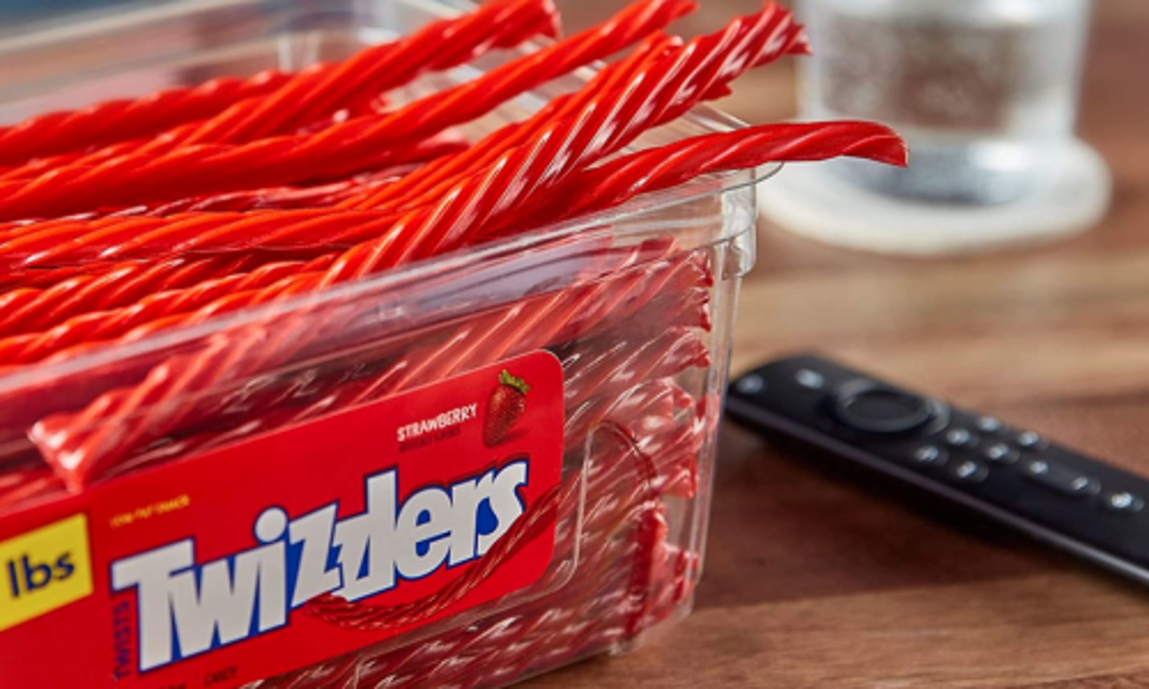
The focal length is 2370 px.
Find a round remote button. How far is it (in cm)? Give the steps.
Position in the image: (881, 409)
Edges: (835, 403), (931, 416)
Span in pixels = sqrt((931 - 835)^2 + (416 - 403)^2) = 97 px
Real span ≈ 2.6 cm
Depth = focal length * real span / span in pixels = 2370 * 2.6 / 97 = 63.5 cm
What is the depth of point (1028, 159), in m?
0.82
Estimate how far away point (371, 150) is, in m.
0.55
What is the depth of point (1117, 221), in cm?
80.5
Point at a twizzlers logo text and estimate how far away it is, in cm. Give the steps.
Position in the image: (341, 540)
Edges: (139, 632), (525, 453)
Span in pixels = sqrt((525 - 139)^2 + (632 - 453)^2) = 425 px
Real span ≈ 8.6 cm
Depth = focal length * real span / span in pixels = 2370 * 8.6 / 425 = 48.0 cm
